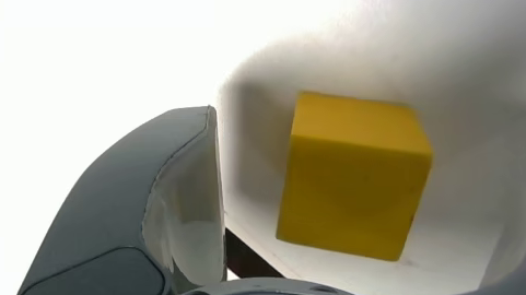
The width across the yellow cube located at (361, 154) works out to 39 millimetres.
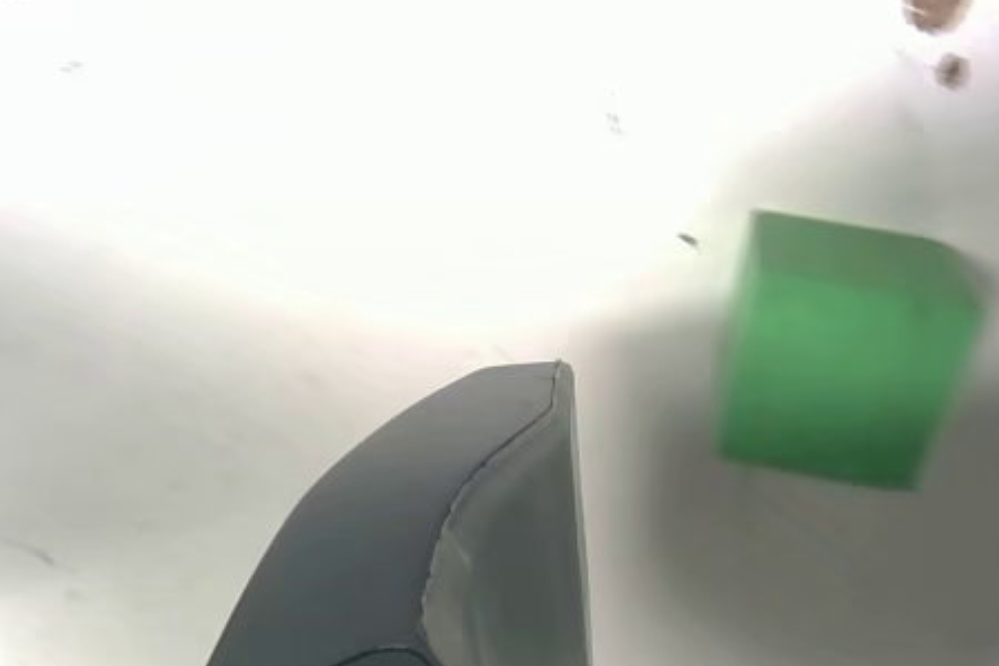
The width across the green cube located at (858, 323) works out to 42 millimetres.
